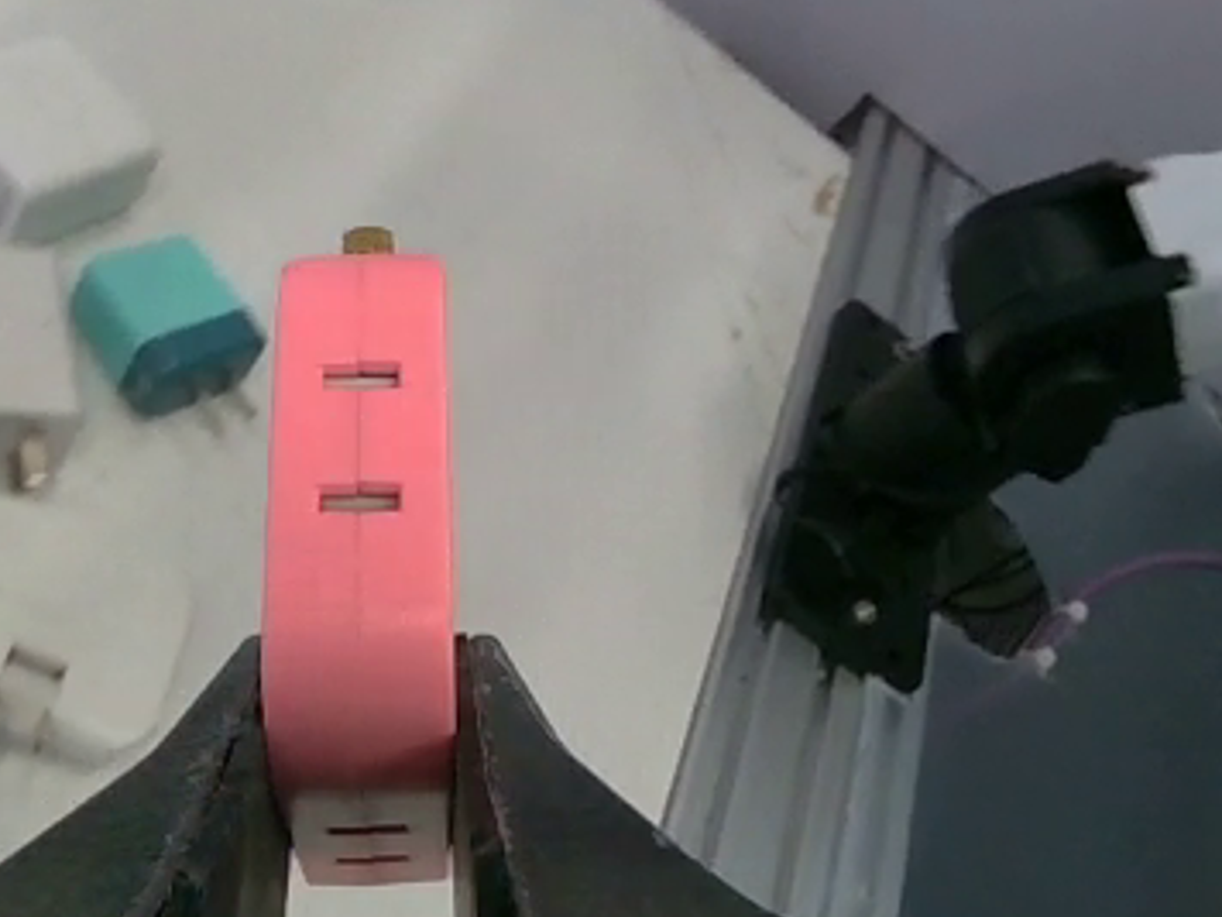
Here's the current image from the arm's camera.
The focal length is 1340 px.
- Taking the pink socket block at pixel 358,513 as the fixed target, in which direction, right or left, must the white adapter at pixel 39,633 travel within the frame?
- right
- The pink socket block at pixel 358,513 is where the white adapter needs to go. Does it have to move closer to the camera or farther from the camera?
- closer
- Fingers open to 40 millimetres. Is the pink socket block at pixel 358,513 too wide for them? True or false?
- false
